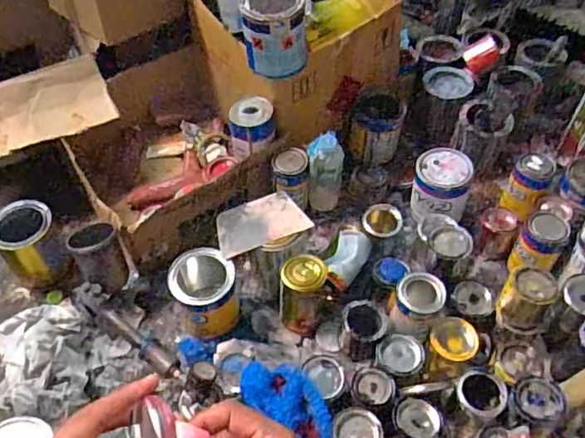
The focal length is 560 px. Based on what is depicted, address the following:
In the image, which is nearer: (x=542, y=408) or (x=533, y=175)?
(x=542, y=408)

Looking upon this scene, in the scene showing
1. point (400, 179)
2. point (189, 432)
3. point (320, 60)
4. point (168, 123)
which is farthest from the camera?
point (168, 123)

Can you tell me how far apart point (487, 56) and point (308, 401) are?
822 millimetres

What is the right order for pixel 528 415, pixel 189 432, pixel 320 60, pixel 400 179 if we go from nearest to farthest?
pixel 189 432 < pixel 528 415 < pixel 320 60 < pixel 400 179

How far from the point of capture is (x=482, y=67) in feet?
3.915

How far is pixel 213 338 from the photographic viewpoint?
3.082ft

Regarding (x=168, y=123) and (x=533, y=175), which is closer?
(x=533, y=175)

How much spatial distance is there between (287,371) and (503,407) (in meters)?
0.322

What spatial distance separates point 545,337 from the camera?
934 mm

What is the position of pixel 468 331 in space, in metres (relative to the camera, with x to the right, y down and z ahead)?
(0.280, 0.179, 0.888)

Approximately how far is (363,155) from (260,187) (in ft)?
0.753

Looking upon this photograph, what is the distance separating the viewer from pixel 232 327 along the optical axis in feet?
3.081

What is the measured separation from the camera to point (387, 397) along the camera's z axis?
0.823 meters

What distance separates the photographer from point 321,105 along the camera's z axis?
3.597ft

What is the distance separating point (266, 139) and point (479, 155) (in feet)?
1.381

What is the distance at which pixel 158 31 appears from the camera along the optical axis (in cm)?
119.0

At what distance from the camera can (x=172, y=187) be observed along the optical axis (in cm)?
112.5

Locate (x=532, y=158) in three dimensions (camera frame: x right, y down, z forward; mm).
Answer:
(445, -113, 1033)

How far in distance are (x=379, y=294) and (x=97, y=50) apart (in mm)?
742

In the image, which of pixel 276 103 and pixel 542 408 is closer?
pixel 542 408

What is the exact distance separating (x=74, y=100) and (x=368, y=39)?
1.924ft

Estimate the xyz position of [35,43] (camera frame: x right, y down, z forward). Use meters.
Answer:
(-0.628, -0.429, 1.360)

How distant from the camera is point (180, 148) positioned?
47.95 inches
